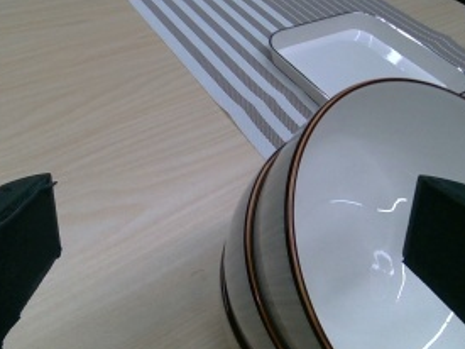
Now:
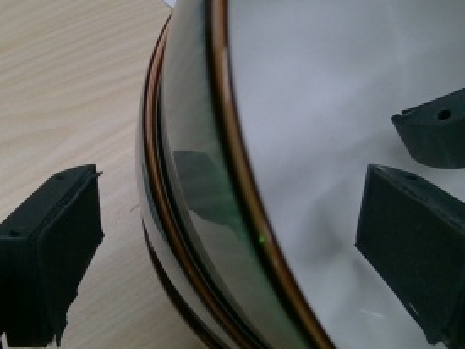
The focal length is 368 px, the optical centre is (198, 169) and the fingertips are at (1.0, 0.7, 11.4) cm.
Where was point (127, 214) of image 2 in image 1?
[188, 278]
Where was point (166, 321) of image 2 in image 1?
out of view
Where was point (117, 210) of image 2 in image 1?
[180, 275]
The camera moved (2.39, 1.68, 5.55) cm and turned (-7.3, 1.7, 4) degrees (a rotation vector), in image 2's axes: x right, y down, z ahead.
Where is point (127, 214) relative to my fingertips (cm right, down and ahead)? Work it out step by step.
In image 1: (188, 278)
Lens distortion: small
With the camera's turn undone = (188, 278) rotated by (7.3, -1.7, -4) degrees = (183, 229)
Parallax in x = 183 - 127 = 56 px
Pixels from centre = 183 - 198 = -15 px
Depth = (focal length · move right - pixels from centre · move ahead) / parallax = (368 · 2.39 - (-15) · 5.55) / 56 = (879.52 - (-83.25)) / 56 = 962.77 / 56 = 17.2 cm
Right of the camera = (x - centre x) · depth / focal length = (127 - 198) · 17.2 / 368 = -3.3 cm
Down from the camera = (y - centre y) · depth / focal length = (214 - 169) · 17.2 / 368 = 2.1 cm
Offset = (right, down, depth) - fingertips = (-3.3, 2.1, 17.2) - (1.0, 0.7, 11.4) = (-4.3, 1.4, 5.8) cm
Between the fingers? no
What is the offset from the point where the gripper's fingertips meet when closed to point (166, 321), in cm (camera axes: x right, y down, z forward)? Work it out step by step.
In image 1: out of view, so can't triangulate
Depth by eye ≈ 14.9 cm
Right of the camera = (x - centre x) · depth / focal length = (166 - 198) · 14.9 / 368 = -1.3 cm
Down from the camera = (y - centre y) · depth / focal length = (321 - 169) · 14.9 / 368 = 6.2 cm
Offset = (right, down, depth) - fingertips = (-1.3, 6.2, 14.9) - (1.0, 0.7, 11.4) = (-2.3, 5.5, 3.5) cm
Between the fingers? no
